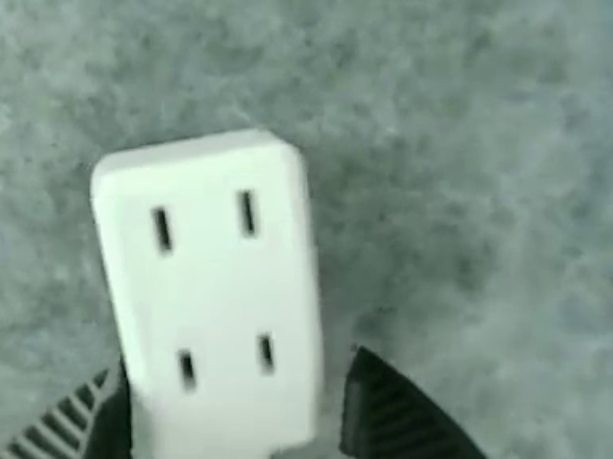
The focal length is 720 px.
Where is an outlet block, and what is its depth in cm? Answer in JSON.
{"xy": [200, 267], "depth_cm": 10.0}
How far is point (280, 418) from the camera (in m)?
0.11
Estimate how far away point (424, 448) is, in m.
0.10
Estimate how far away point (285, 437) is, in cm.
10.9
